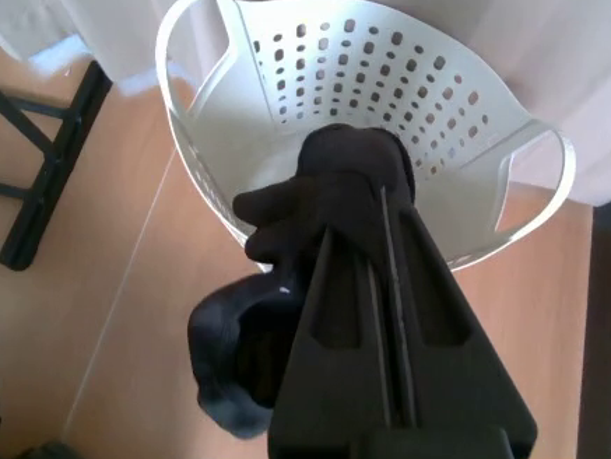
- pixel (x=478, y=279) z-depth: 839 mm.
- pixel (x=494, y=286) or pixel (x=372, y=52) in front: Pixel (x=372, y=52).
- distance from pixel (x=490, y=298) to pixel (x=7, y=360): 820 mm.
- pixel (x=199, y=160) camera distance: 541 mm.
- pixel (x=7, y=360) depth (from camera): 741 mm.
